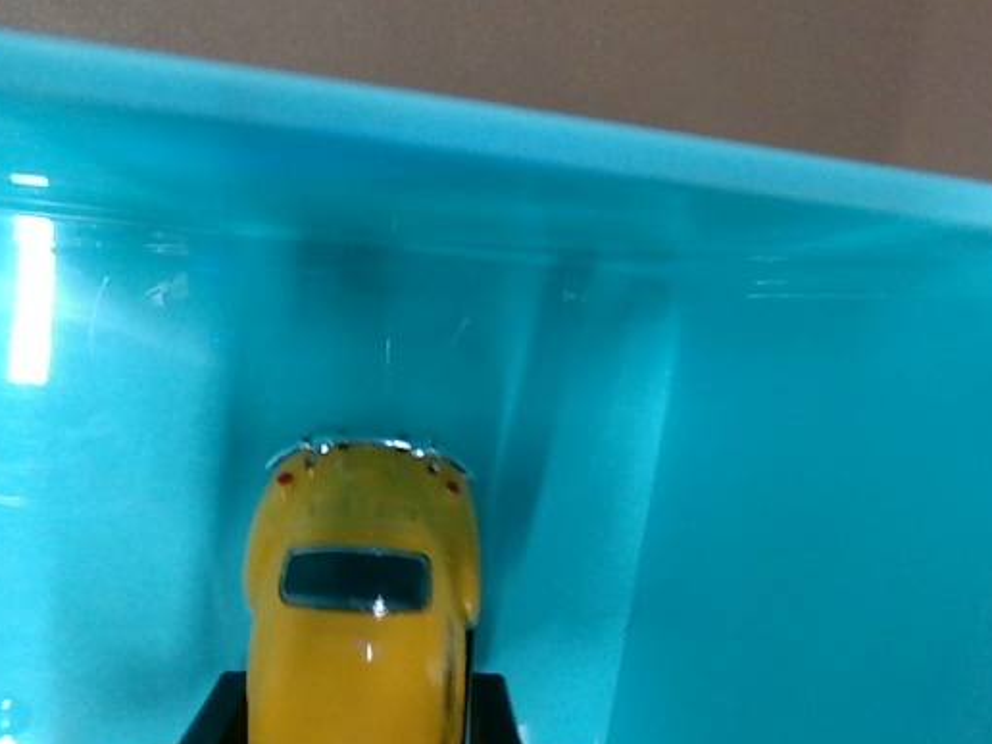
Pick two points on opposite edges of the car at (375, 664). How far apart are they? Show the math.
Real size ≈ 4.0 cm
Edges: (248, 661), (469, 667)
Size in pixels = √((469 - 248)² + (667 - 661)²) = 221 px
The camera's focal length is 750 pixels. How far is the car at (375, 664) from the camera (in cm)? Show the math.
Distance = focal length · real size / size in pixels = 750 · 4.0 / 221 = 13.6 cm
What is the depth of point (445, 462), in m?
0.154
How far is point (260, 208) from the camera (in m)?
0.128
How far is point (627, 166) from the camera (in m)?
0.086
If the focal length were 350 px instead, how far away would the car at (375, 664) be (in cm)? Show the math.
Distance = focal length · real size / size in pixels = 350 · 4.0 / 221 = 6.3 cm
